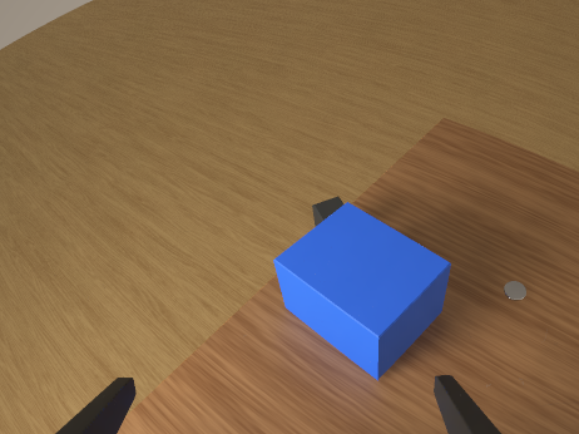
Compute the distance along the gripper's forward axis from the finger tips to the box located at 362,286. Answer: About 16.4 centimetres, forward only.
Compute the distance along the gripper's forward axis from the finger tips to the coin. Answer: About 21.0 centimetres, forward only.
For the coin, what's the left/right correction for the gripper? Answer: Something like 16.3 centimetres to the right.
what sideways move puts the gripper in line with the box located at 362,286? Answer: Probably 3.9 centimetres to the right.
